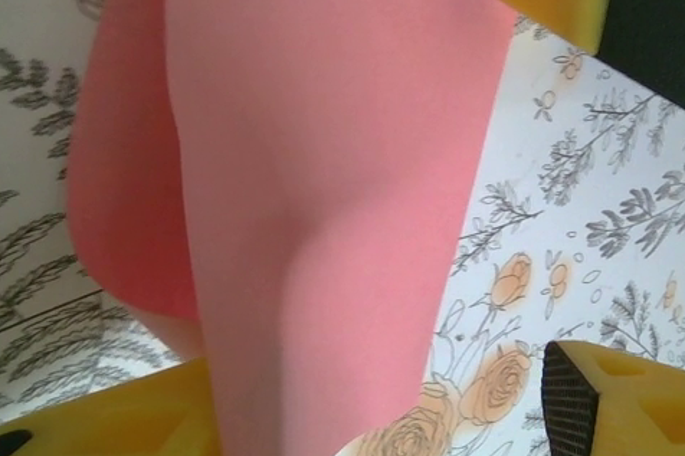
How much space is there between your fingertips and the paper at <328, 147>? 4.8 cm
